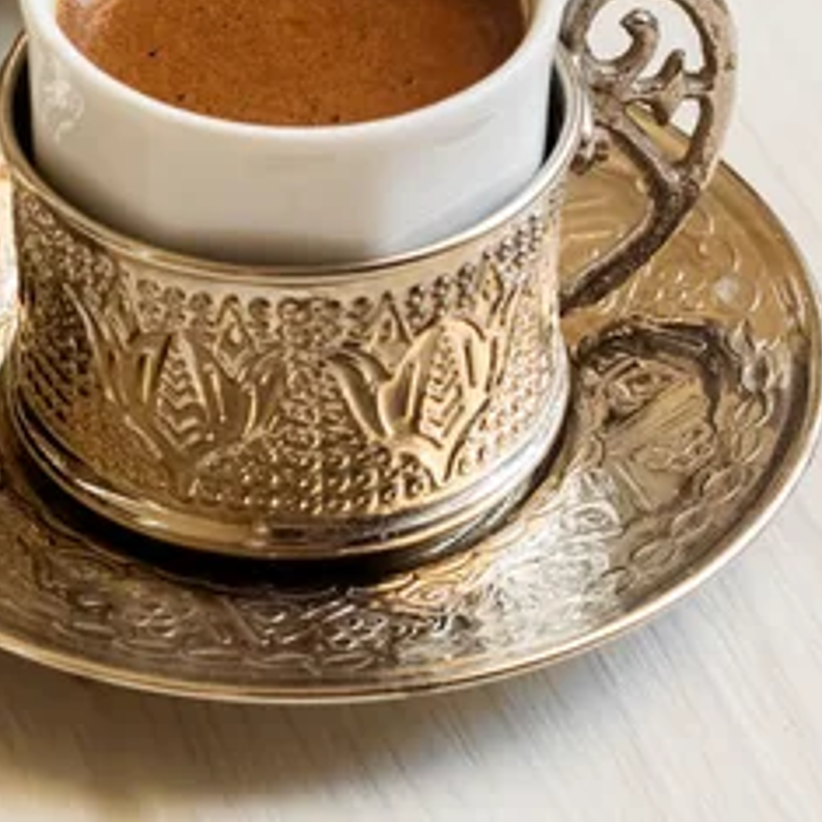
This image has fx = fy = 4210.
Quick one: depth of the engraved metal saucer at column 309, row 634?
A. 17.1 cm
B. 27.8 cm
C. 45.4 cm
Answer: C
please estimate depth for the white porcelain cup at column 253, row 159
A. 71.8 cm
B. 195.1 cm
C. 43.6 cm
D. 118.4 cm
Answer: C
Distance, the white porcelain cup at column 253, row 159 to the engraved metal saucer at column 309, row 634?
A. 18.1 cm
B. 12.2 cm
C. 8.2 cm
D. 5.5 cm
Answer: D
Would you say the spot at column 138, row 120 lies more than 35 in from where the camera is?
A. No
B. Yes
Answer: A
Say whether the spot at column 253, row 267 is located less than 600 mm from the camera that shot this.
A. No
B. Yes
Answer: B
